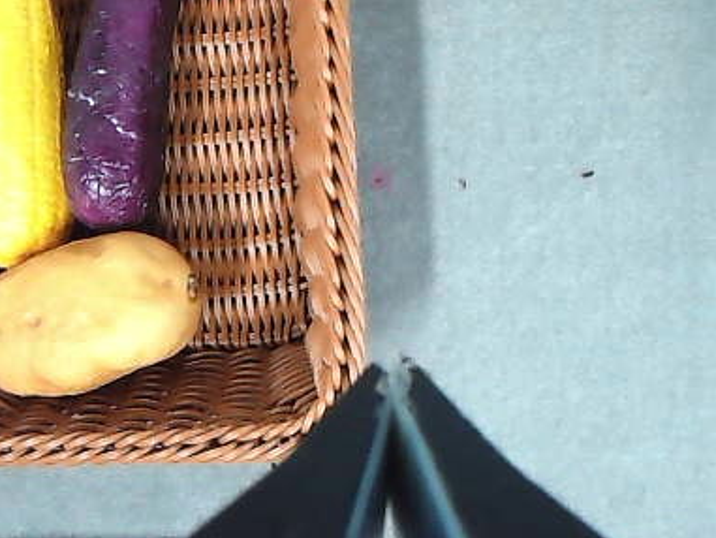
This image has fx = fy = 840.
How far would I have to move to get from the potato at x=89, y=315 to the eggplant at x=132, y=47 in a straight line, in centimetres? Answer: Just about 10 centimetres.
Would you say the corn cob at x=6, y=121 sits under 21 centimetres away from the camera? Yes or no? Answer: No
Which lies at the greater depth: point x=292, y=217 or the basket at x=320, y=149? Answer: It's point x=292, y=217.
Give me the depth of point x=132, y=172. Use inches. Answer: Close to 13 inches.
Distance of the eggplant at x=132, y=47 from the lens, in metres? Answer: Somewhere near 0.33 metres.
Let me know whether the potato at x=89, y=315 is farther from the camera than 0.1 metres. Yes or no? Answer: Yes
